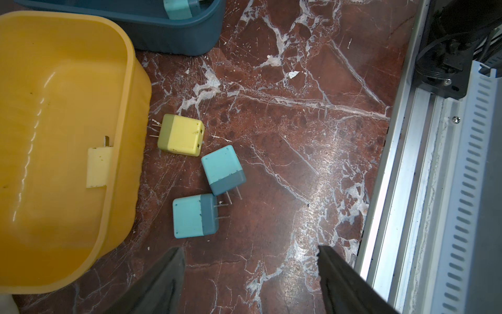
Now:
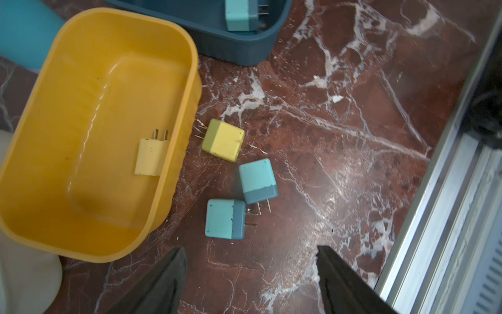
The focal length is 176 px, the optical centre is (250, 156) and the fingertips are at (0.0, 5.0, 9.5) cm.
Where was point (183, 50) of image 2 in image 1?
[119, 45]
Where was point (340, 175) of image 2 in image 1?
[308, 149]
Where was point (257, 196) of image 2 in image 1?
[224, 185]
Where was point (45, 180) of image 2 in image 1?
out of view
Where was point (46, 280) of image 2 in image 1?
out of view
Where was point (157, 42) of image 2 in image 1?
[91, 43]
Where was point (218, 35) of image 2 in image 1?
[154, 23]
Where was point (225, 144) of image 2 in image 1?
[182, 138]
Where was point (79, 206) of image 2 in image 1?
[30, 235]
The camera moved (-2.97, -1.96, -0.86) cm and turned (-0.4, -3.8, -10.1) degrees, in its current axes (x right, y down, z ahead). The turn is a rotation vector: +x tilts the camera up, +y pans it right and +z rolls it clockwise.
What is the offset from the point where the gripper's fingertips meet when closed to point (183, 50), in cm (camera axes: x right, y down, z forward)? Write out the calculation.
In image 1: (119, 45)
Lens distortion: small, but non-square pixels can throw off triangulation
Estimated depth ≈ 22.1 cm
Right of the camera ≈ -8.3 cm
Down from the camera ≈ -12.5 cm
Offset = (right, down, depth) - fingertips = (-8.3, -12.5, 22.1) - (0.0, 5.0, 9.5) = (-8.3, -17.5, 12.6) cm
Between the fingers? no
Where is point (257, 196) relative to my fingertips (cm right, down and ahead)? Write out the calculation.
In image 1: (224, 185)
Lens distortion: small
With the camera's turn undone = (224, 185) rotated by (0.4, 3.8, 10.1) degrees = (231, 180)
Parallax in x = 231 - 257 = -26 px
Pixels from centre = 231 - 250 = -19 px
Depth = (focal length · move right - pixels from centre · move ahead) / parallax = (176 · (-2.97) - (-19) · (-0.86)) / (-26) = (-522.72 - 16.34) / (-26) = -539.06 / (-26) = 20.7 cm
Right of the camera ≈ 0.8 cm
Down from the camera ≈ 4.4 cm
Offset = (right, down, depth) - fingertips = (0.8, 4.4, 20.7) - (0.0, 5.0, 9.5) = (0.8, -0.6, 11.2) cm
Between the fingers? no
